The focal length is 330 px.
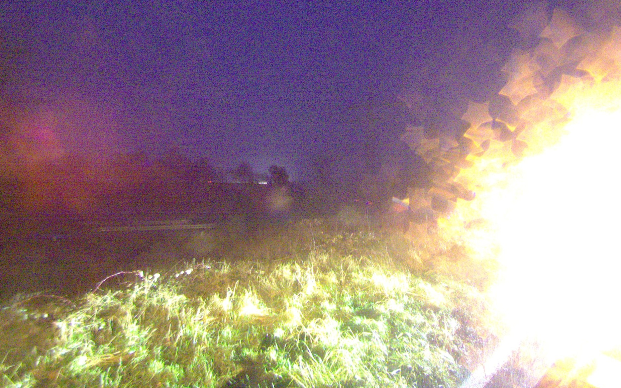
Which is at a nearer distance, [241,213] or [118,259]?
[118,259]

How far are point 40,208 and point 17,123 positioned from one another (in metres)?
57.1

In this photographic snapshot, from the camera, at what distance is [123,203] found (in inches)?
2860

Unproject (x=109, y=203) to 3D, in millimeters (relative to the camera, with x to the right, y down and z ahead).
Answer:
(-43450, 1987, 71068)

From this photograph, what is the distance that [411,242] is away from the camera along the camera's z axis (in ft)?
28.1

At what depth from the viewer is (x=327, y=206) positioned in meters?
68.6

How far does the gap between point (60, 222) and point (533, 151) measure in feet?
149

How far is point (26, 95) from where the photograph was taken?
19222 millimetres

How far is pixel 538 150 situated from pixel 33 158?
46.4 metres

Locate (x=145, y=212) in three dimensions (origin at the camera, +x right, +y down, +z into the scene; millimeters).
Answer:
(-29671, 3139, 58934)

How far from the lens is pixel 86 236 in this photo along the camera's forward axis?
83.6 ft

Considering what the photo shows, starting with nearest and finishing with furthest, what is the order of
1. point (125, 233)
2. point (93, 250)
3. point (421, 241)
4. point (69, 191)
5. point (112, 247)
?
point (421, 241) < point (93, 250) < point (112, 247) < point (125, 233) < point (69, 191)

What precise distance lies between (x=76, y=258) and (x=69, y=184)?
60.5 metres

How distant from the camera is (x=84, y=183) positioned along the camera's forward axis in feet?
236

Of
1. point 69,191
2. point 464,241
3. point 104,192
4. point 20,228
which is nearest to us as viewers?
point 464,241

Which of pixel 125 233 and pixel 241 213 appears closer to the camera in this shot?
pixel 125 233

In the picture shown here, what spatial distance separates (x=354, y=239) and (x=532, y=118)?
279 ft

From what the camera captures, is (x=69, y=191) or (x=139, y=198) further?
(x=139, y=198)

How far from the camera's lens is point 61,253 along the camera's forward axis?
68.7 ft

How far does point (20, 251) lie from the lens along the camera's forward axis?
20.0m

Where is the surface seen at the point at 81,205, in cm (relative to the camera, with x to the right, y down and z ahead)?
(-4671, 217, 6687)

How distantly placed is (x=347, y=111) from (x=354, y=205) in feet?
236

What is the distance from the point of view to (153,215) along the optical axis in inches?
2109
